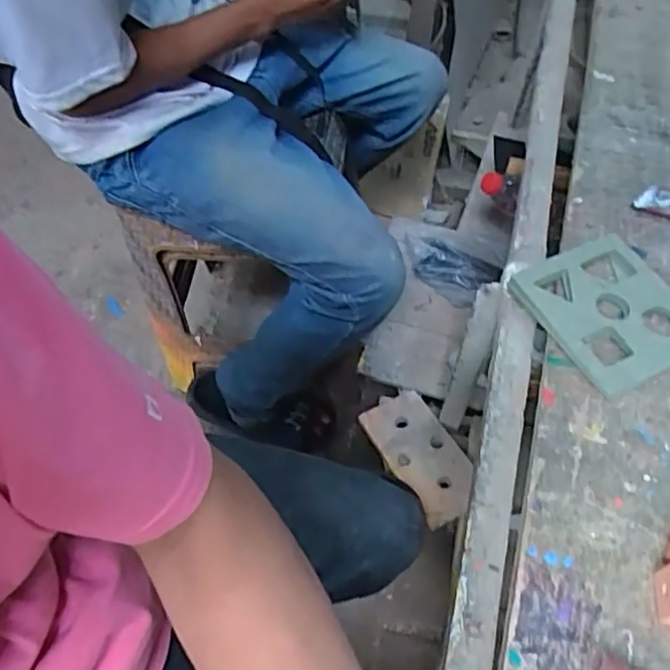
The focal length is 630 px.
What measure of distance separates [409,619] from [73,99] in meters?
0.868

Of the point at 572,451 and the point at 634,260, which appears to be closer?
the point at 572,451

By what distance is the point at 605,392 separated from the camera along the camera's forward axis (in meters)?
0.503

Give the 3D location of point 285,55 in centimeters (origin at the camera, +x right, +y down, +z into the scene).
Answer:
(-6.4, -36.6, 81.5)

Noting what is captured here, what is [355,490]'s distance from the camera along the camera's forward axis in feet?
2.048

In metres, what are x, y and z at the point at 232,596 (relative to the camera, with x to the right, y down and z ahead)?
(-0.049, 0.125, 0.308)

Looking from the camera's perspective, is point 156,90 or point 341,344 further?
point 341,344

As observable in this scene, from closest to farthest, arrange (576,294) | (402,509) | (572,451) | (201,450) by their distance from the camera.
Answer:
1. (201,450)
2. (572,451)
3. (576,294)
4. (402,509)

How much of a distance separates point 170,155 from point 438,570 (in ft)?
2.470

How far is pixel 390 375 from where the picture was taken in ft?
2.975

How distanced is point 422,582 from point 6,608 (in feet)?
2.519

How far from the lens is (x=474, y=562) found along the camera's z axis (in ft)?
1.494

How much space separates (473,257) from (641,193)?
397 millimetres

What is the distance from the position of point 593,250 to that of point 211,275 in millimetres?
978

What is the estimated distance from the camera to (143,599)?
0.422m

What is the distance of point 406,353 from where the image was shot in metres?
0.934

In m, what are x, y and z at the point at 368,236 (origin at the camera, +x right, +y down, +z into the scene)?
(0.039, -0.114, 0.721)

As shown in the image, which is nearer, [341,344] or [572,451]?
[572,451]

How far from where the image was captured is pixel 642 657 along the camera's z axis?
39.4cm

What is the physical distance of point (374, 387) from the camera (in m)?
1.190

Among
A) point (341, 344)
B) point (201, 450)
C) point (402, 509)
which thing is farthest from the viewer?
point (341, 344)

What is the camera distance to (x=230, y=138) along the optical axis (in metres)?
0.737

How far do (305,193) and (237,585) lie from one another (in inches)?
20.22
